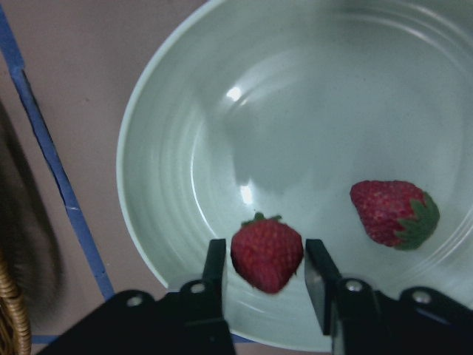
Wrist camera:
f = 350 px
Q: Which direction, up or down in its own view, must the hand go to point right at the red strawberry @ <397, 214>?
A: Up.
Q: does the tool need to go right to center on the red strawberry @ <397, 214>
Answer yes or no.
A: Yes.
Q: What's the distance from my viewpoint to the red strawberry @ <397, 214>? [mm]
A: 151 mm.
